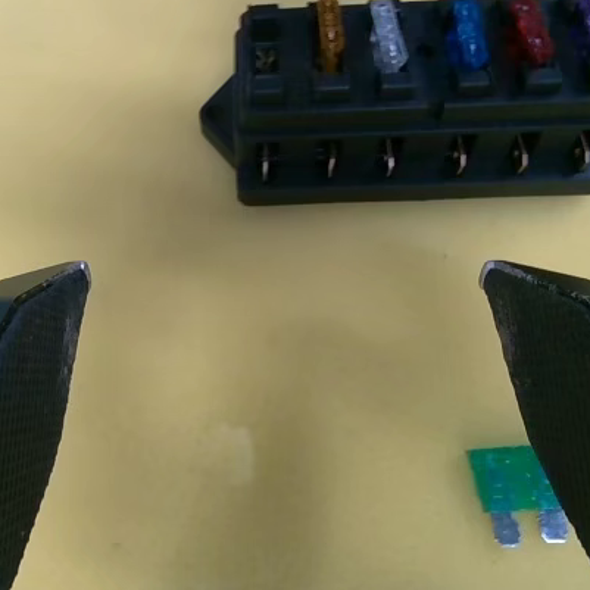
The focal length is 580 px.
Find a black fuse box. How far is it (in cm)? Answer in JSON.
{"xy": [486, 115], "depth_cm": 13.4}
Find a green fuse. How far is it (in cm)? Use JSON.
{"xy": [512, 483], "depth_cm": 11.6}
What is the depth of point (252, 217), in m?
0.16
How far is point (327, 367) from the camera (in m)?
0.14
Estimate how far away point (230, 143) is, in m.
0.16
